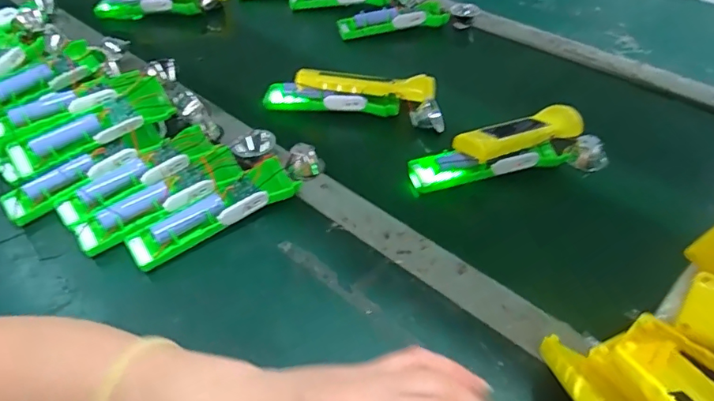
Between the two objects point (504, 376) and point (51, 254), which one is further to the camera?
point (51, 254)

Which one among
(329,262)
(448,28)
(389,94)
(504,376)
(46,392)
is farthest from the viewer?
(448,28)

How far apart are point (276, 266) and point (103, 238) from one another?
0.165 m

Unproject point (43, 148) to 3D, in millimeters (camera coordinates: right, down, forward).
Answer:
(-323, -53, 515)

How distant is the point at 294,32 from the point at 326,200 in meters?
0.483

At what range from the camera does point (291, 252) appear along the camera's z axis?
469 mm

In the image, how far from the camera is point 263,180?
1.636ft

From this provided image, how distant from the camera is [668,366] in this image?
11.69 inches

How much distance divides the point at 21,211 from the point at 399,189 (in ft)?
1.369

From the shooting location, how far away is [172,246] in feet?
1.500

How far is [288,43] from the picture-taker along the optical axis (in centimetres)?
90.9

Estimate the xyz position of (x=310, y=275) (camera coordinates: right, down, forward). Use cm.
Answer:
(-4.2, 6.7, 44.8)

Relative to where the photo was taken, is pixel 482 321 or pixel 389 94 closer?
pixel 482 321

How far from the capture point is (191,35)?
2.952ft

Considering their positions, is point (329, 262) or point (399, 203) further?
point (399, 203)

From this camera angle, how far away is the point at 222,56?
0.946 metres

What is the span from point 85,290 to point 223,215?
142 mm

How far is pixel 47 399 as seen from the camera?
26.9cm

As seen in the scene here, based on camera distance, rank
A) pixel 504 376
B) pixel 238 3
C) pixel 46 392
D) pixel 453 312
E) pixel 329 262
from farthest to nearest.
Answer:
pixel 238 3, pixel 329 262, pixel 453 312, pixel 504 376, pixel 46 392

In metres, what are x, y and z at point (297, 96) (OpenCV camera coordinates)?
(-0.075, -0.131, 0.631)

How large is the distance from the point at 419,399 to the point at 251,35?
2.644ft

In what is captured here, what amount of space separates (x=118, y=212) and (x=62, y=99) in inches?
7.16

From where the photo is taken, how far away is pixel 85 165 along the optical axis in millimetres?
520
